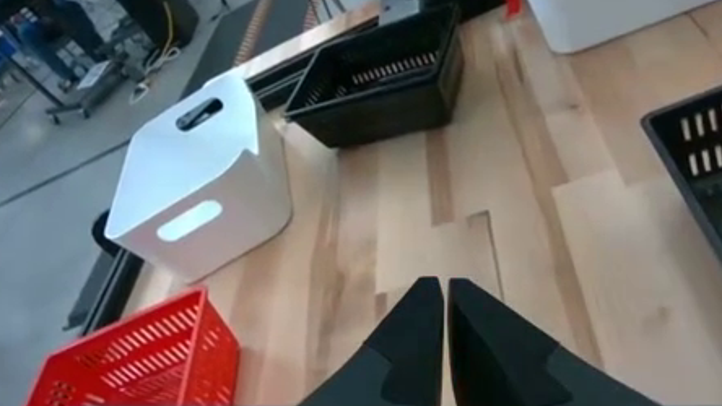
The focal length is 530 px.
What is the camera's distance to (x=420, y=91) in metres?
0.419

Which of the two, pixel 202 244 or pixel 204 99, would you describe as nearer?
pixel 202 244

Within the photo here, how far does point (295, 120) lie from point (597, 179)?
0.264m

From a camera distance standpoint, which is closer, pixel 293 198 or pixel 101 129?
pixel 293 198

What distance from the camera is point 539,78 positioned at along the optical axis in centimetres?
42.5

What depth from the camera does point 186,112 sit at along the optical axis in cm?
59.1

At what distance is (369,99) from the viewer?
0.436 meters

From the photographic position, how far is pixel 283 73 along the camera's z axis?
676 mm

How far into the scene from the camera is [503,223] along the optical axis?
1.122 feet

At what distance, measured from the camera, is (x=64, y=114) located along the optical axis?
4.434m

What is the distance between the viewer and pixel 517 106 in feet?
1.362

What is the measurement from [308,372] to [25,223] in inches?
140.00

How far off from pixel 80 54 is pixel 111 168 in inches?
61.99

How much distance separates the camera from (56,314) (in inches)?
94.34

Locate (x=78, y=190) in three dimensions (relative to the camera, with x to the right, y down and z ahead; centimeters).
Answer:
(-166.8, -7.1, 323.3)

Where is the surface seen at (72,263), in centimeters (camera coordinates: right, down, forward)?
(-139.5, 29.7, 263.9)

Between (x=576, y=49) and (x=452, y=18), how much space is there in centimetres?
10.7

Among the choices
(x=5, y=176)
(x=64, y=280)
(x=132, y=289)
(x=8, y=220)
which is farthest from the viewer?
(x=5, y=176)

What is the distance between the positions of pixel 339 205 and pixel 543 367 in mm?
386

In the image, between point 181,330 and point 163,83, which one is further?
point 163,83

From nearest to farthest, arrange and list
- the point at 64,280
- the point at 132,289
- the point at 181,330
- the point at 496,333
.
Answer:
the point at 496,333 → the point at 181,330 → the point at 132,289 → the point at 64,280

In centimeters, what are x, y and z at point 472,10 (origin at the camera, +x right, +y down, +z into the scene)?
(11.7, -20.1, 54.5)

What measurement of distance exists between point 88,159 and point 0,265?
0.799 meters
